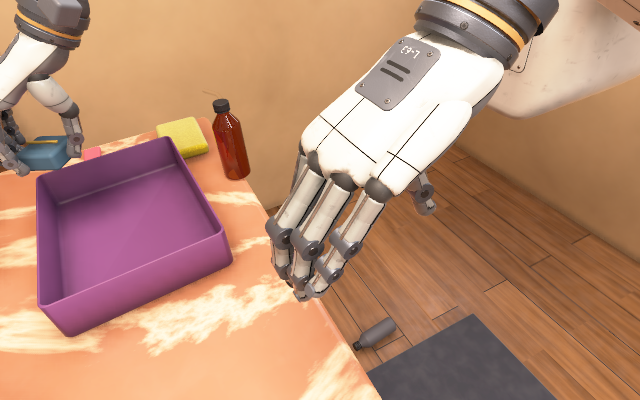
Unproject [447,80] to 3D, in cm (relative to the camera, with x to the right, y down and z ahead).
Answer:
(6.3, -5.9, 19.0)

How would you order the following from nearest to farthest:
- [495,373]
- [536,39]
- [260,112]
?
1. [536,39]
2. [495,373]
3. [260,112]

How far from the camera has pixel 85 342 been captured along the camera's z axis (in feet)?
1.379

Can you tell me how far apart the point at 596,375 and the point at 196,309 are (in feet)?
4.264

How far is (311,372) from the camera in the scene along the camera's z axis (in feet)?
1.240

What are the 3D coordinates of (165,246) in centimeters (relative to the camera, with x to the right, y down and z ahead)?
(-21.0, 6.3, 52.2)

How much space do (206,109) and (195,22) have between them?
30.7 centimetres

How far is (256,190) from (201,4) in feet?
2.627

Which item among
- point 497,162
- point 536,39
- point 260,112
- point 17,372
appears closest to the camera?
point 17,372

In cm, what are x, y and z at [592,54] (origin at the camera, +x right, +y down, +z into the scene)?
(32.8, -17.5, 46.3)

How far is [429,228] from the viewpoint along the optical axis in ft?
5.605

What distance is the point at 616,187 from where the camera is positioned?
1.471m

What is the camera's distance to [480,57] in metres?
0.189

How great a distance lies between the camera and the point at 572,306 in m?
1.364

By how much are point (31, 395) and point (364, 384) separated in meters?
0.328

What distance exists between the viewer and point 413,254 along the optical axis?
1.599 metres

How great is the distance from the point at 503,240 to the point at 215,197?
1.400 m

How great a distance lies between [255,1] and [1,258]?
1130mm

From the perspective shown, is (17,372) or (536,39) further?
(536,39)

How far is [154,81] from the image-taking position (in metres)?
1.324

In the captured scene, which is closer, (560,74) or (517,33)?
(517,33)

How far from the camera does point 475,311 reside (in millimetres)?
1375

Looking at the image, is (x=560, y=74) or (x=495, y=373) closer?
(x=560, y=74)
